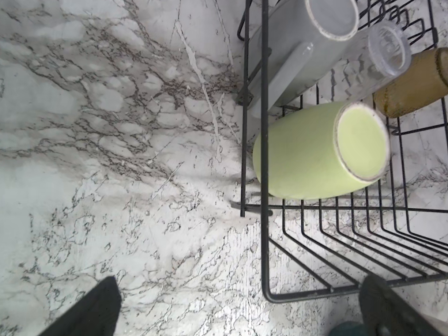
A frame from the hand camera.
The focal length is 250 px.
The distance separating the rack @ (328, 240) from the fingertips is 0.252 meters.
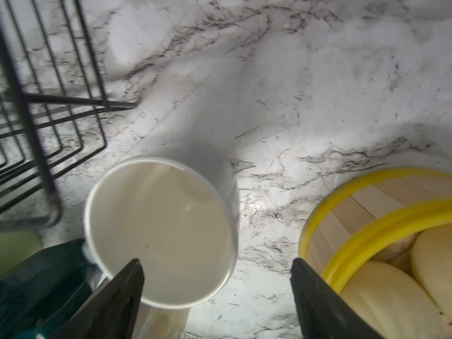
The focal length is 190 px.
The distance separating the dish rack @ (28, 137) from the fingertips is 0.096 meters.
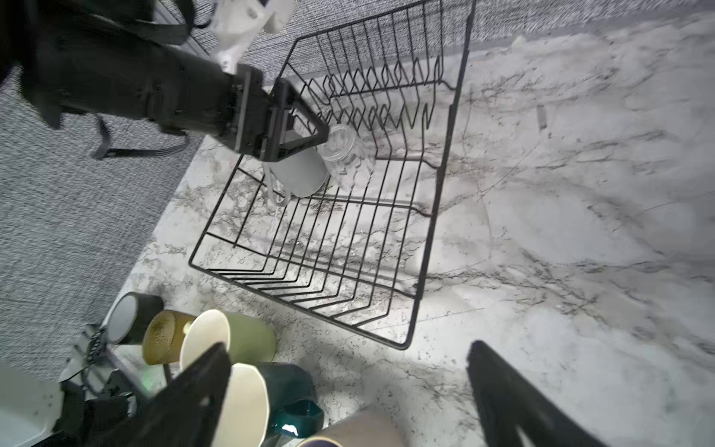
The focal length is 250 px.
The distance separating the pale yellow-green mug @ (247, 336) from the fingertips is 0.292 meters.
